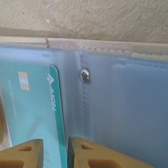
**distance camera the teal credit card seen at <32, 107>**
Its depth is about 11 centimeters.

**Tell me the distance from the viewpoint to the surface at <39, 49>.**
9 centimeters from the camera.

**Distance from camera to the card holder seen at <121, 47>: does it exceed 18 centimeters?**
no

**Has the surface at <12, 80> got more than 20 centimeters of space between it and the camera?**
no

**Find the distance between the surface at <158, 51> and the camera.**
Approximately 7 centimeters.

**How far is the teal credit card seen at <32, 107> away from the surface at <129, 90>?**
Approximately 6 centimeters.

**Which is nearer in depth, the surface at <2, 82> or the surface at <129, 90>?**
The surface at <129, 90> is nearer.

